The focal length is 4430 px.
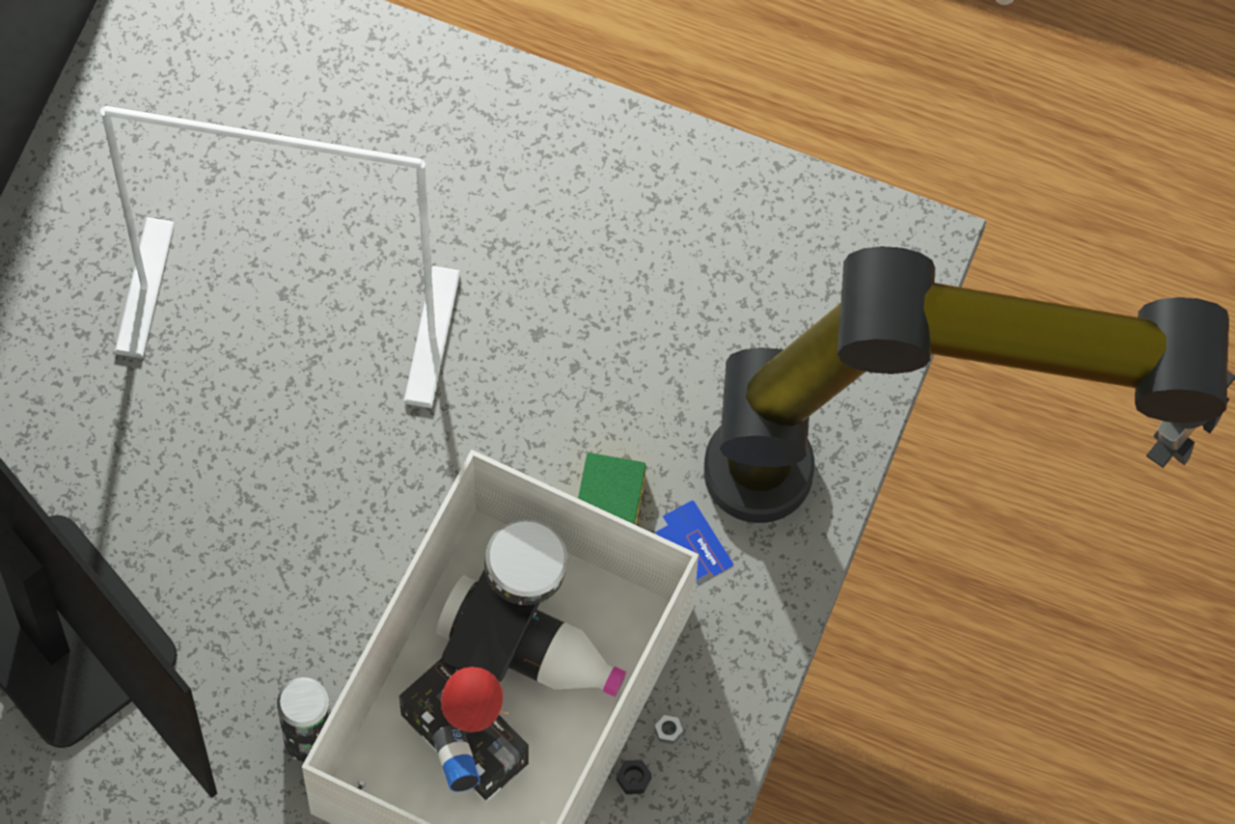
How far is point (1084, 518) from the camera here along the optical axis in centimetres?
551.3

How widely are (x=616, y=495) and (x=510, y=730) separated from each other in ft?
0.97

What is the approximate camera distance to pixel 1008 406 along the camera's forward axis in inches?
219.13

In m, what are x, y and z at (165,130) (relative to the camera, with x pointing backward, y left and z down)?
(-4.892, 0.499, -0.311)

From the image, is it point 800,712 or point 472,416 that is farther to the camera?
point 800,712

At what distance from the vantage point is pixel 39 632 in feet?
14.96

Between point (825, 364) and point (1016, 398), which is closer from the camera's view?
point (825, 364)

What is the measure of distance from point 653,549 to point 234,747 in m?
0.49

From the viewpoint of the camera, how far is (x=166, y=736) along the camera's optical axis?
175.64 inches

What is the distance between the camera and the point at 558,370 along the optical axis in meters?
4.79

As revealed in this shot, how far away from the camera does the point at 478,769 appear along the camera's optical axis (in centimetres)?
455.6

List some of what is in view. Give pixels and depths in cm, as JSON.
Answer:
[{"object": "can", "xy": [526, 562], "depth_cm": 457.5}]

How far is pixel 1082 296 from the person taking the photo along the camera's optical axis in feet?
18.44

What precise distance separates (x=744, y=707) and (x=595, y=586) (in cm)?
20.6

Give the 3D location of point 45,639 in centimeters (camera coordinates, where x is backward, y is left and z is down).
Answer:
(-458.1, 59.1, 23.5)

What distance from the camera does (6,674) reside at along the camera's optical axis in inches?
183.13

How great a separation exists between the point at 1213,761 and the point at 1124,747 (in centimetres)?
10.9

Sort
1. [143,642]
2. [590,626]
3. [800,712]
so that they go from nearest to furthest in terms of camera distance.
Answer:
[143,642] → [590,626] → [800,712]
